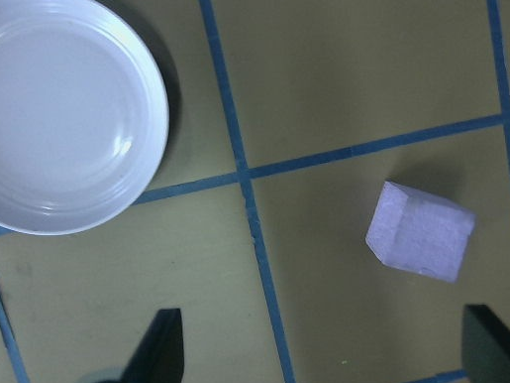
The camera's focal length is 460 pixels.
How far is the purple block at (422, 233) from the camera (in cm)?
37.4
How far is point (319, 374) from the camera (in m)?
0.431
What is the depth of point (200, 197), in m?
0.402
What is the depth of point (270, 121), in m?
0.396
